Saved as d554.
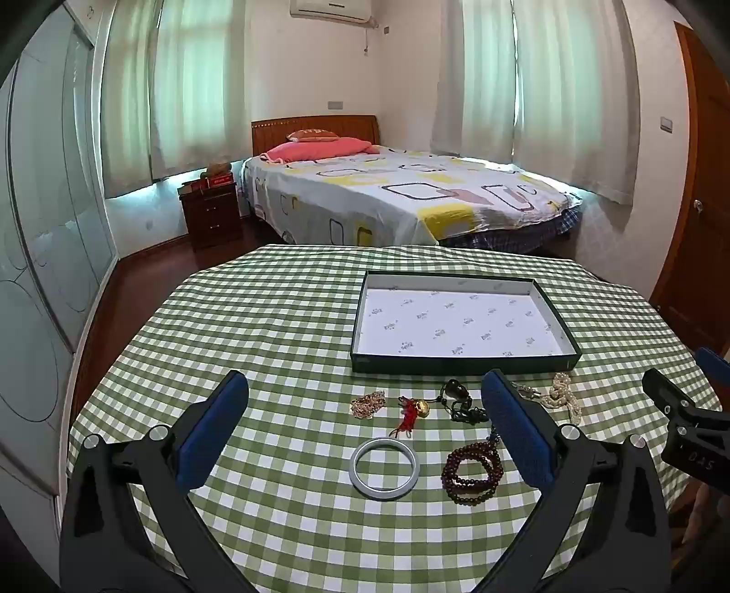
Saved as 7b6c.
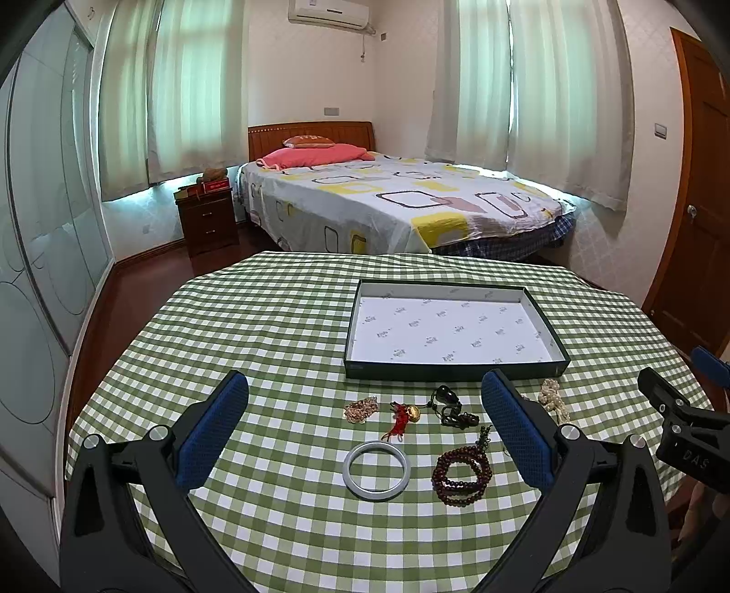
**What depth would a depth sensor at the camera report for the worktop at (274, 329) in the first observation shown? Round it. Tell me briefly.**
About 0.4 m.

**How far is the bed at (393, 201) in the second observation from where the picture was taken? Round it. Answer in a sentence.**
It's about 0.9 m away.

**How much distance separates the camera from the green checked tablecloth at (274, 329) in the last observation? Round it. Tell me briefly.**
0.4 m from the camera.

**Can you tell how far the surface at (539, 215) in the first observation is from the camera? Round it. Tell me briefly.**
Roughly 1.1 m.

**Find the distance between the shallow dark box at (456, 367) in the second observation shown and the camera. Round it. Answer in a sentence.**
It's 0.3 m away.

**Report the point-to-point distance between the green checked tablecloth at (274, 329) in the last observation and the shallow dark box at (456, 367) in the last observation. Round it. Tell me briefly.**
About 0.3 m apart.

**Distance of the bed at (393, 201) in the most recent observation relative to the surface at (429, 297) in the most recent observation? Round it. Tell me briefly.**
About 0.5 m apart.

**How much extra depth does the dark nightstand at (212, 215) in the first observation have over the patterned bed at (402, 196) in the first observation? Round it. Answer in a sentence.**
The dark nightstand at (212, 215) in the first observation is farther by 1.1 m.

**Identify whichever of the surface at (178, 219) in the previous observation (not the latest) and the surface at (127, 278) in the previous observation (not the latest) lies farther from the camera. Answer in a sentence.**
That would be the surface at (178, 219) in the previous observation (not the latest).

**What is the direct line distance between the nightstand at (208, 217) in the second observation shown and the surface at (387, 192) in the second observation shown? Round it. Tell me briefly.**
1.6 m

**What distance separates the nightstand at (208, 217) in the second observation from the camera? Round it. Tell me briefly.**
1.9 m from the camera.

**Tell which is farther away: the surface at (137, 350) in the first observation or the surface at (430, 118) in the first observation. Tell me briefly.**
Looks like the surface at (430, 118) in the first observation.

